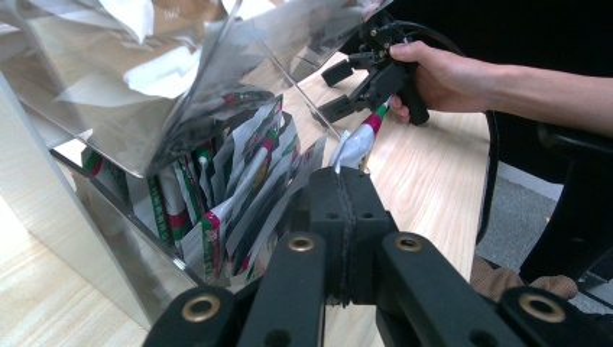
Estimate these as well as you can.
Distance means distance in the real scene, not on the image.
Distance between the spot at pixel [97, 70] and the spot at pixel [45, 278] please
Approx. 7.2 in.
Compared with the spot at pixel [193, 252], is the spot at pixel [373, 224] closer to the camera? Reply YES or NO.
YES.
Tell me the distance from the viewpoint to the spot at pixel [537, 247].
Approx. 17.7 in.
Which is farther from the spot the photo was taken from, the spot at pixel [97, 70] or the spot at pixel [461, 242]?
The spot at pixel [461, 242].
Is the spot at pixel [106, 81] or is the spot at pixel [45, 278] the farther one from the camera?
The spot at pixel [45, 278].
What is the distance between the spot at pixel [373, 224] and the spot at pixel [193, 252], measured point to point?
Approx. 2.9 in.
